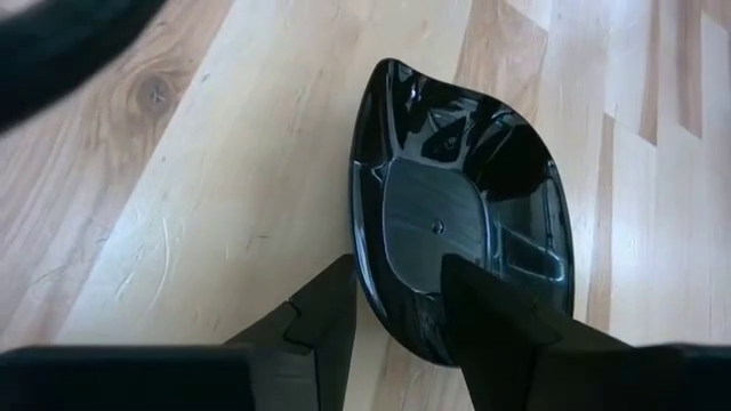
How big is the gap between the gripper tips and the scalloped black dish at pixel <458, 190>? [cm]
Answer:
4.1 cm.
